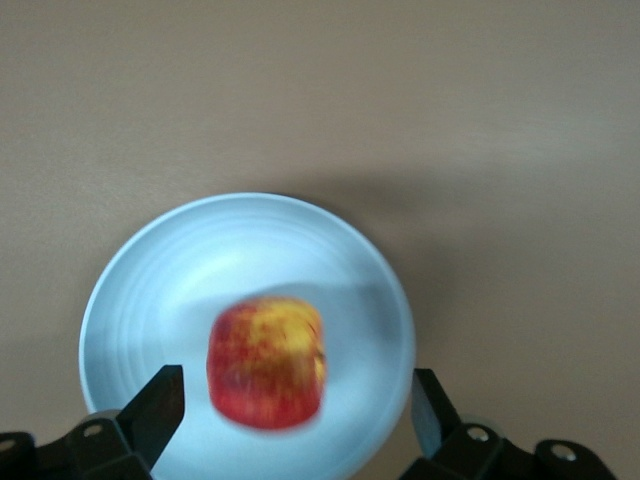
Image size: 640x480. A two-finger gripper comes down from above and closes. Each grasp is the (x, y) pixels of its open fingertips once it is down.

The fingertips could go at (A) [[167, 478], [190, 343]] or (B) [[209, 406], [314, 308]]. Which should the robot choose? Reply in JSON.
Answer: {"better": "B", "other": "misses"}

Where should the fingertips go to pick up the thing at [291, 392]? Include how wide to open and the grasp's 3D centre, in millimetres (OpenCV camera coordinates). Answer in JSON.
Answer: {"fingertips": [[192, 352], [339, 365]], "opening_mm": 90, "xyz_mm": [-34, 70, 236]}

